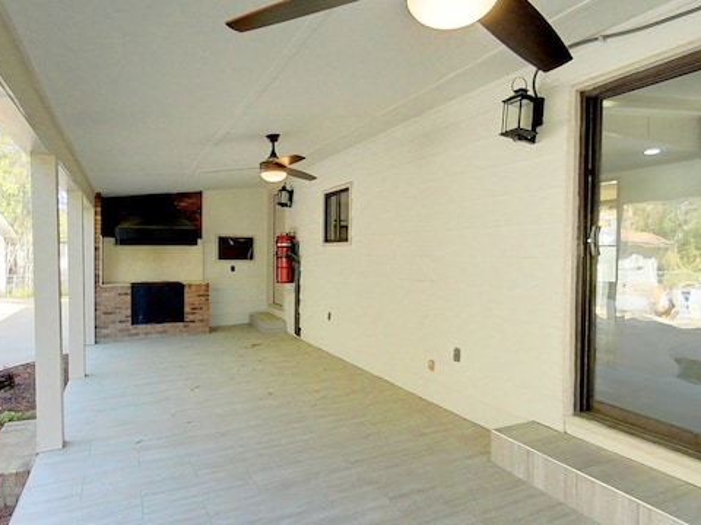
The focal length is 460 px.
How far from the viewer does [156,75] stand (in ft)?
8.77

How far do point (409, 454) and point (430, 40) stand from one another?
2.66m

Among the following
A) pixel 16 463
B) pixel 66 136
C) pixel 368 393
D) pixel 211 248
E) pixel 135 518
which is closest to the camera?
pixel 135 518

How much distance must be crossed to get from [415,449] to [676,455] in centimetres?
151

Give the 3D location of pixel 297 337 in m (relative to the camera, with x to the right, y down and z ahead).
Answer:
(-0.89, 1.24, 7.45)

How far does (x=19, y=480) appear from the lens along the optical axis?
113 inches

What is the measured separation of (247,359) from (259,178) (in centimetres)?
320

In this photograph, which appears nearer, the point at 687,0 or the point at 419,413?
the point at 687,0

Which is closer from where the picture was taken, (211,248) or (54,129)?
(54,129)

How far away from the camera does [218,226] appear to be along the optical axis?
866 cm

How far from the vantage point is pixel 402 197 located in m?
4.73

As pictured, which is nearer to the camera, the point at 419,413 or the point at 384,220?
the point at 419,413

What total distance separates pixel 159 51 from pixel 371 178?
3203 mm

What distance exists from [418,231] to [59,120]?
124 inches

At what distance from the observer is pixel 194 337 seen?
7543mm

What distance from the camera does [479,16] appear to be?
154 centimetres

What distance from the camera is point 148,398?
4.30 metres

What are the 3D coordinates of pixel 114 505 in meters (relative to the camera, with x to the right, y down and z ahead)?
(-1.31, 1.35, 2.46)

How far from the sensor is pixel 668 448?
2616 millimetres

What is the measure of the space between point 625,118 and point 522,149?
0.64 meters

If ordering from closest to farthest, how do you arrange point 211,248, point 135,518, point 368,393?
point 135,518
point 368,393
point 211,248

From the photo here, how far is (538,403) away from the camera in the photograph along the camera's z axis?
3266 mm

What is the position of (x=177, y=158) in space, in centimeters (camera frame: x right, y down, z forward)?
(-200, -120, 516)
